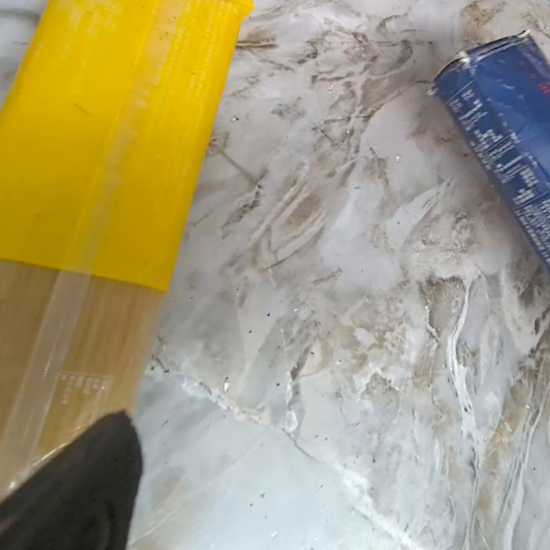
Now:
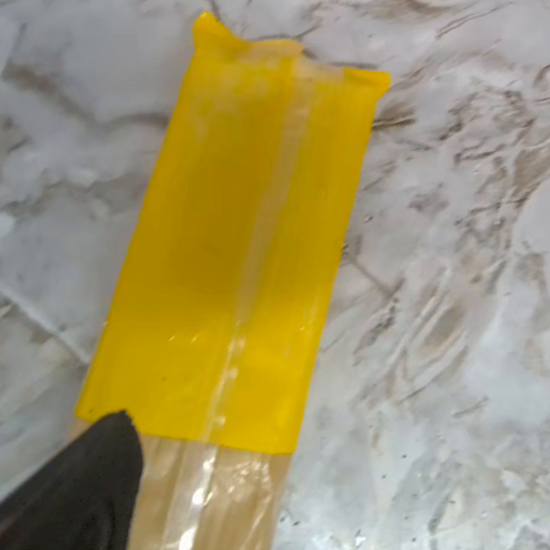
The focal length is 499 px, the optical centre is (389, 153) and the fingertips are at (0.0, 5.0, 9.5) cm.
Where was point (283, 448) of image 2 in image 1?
[155, 283]
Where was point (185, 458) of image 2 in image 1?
[57, 286]
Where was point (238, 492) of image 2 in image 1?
[110, 318]
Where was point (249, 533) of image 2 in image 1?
[121, 354]
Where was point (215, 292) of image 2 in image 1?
[88, 146]
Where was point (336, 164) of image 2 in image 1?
[205, 58]
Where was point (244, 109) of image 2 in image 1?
[118, 4]
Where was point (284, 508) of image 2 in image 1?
[155, 358]
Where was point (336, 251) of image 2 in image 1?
[205, 134]
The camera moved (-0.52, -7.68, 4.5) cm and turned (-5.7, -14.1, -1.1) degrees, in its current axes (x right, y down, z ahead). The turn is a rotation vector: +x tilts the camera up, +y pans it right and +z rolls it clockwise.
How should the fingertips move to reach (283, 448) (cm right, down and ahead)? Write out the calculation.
Same point in image 1: (155, 283)
Lens distortion: small
With the camera's turn undone = (155, 283) rotated by (5.7, 14.1, 1.1) degrees = (293, 220)
Shift in y = 220 - 448 = -228 px
Pixels from centre = 220 - 153 = 67 px
Depth = (focal length * move down - pixels from centre * move ahead) / shift = (499 * (-7.68) - 67 * 4.5) / (-228) = (-3832.32 - 301.5) / (-228) = -4133.82 / (-228) = 18.1 cm
Right of the camera ≈ -3.9 cm
Down from the camera ≈ 10.0 cm
Offset = (right, down, depth) - fingertips = (-3.9, 10.0, 18.1) - (0.0, 5.0, 9.5) = (-3.9, 5.0, 8.6) cm
Is that point where the fingertips would close? no
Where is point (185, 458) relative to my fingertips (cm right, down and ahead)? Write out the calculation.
Same point in image 1: (57, 286)
Lens distortion: small
With the camera's turn undone = (57, 286) rotated by (5.7, 14.1, 1.1) degrees = (215, 217)
Shift in y = 217 - 458 = -241 px
Pixels from centre = 217 - 153 = 64 px
Depth = (focal length * move down - pixels from centre * move ahead) / shift = (499 * (-7.68) - 64 * 4.5) / (-241) = (-3832.32 - 288) / (-241) = -4120.32 / (-241) = 17.1 cm
Right of the camera ≈ -7.0 cm
Down from the camera ≈ 9.8 cm
Offset = (right, down, depth) - fingertips = (-7.0, 9.8, 17.1) - (0.0, 5.0, 9.5) = (-7.0, 4.8, 7.6) cm
Is that point where the fingertips would close? no
